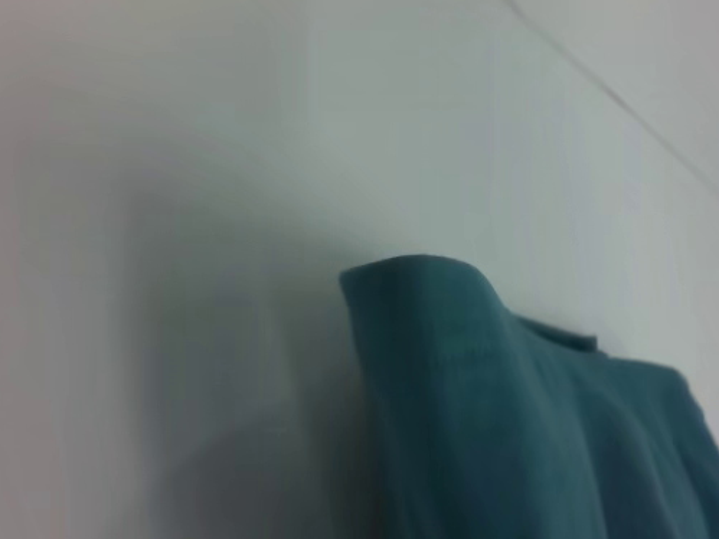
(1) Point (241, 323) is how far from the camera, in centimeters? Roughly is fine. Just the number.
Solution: 25
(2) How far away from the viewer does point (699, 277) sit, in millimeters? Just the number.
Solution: 549
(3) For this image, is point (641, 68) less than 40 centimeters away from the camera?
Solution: Nope
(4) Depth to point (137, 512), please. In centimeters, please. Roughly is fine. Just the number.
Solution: 21
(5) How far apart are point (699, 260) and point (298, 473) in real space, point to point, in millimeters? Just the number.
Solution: 385
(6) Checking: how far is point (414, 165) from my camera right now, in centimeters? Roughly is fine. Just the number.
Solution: 34
